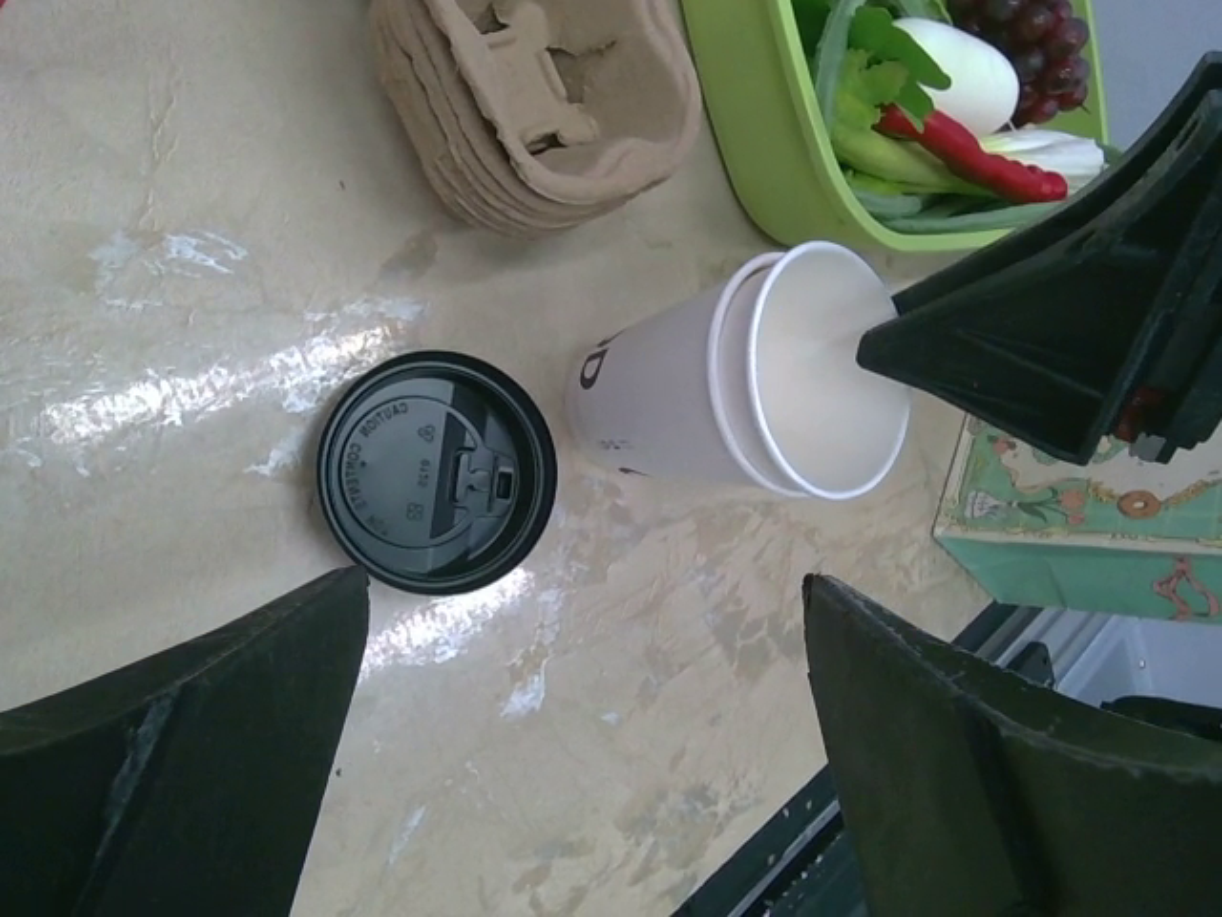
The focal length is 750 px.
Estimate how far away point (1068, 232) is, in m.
0.234
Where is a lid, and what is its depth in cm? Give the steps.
Position in the image: (434, 453)
Endpoints: (437, 352), (437, 593)
Span in pixels = 593 - 352 = 241 px
Real span ≈ 9.2 cm
Depth = focal length × real span / span in pixels = 750 × 9.2 / 241 = 28.6 cm
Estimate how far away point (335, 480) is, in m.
0.269
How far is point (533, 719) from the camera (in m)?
0.322
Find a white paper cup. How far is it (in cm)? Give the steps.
Position in the image: (739, 386)
Endpoints: (727, 483), (758, 258)
Span in pixels = √((758 - 727)² + (483 - 258)²) = 227 px
Real span ≈ 7.6 cm
Depth = focal length × real span / span in pixels = 750 × 7.6 / 227 = 25.1 cm
